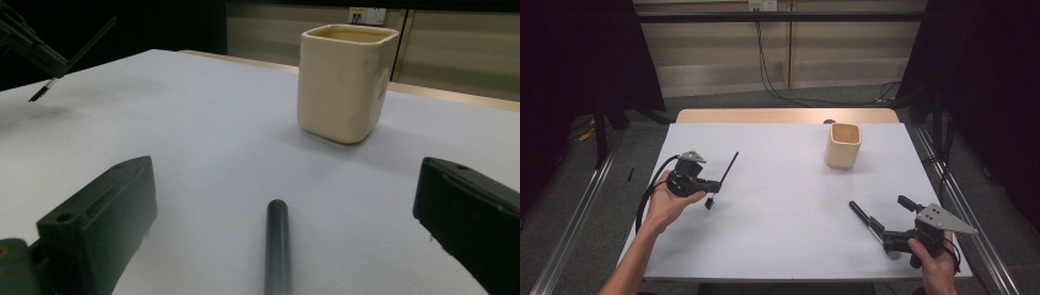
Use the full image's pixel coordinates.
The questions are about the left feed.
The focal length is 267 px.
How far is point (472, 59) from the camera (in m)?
1.179
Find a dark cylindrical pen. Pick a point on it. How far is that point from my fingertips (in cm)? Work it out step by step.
Where the fingertips would meet: at (281, 162), depth ~ 11.2 cm
Dark cylindrical pen: at (279, 246), depth ~ 17.4 cm
Ahead = object depth - fingertip depth = 17.4 - 11.2 = 6.2 cm
Right of the fingertips ~ 0.4 cm
Down from the fingertips ~ 5.9 cm
Total distance = sqrt(ahead**2 + right**2 + down**2) = sqrt(6.2**2 + 0.4**2 + 5.9**2) = 8.6 cm
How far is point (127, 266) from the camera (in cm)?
18.0
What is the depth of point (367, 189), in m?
0.234
